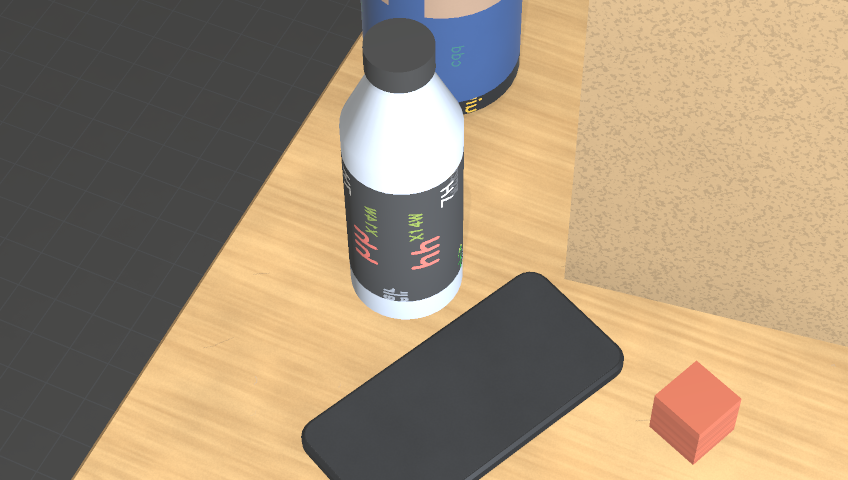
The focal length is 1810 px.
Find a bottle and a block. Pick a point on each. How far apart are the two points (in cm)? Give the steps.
Bottle: pixel (403, 175), depth ≈ 76.4 cm
Block: pixel (694, 412), depth ≈ 79.0 cm
Difference across the image ≈ 16.3 cm
Depth difference = 79.0 − 76.4 = 2.6 cm
Total distance = √(difference across the image² + depth difference²) = √(16.3² + 2.6²) = 16.5 cm
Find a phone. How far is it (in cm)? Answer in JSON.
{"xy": [468, 391], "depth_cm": 82.0}
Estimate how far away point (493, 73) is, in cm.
90.5
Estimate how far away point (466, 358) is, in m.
0.83
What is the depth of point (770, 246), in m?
0.80
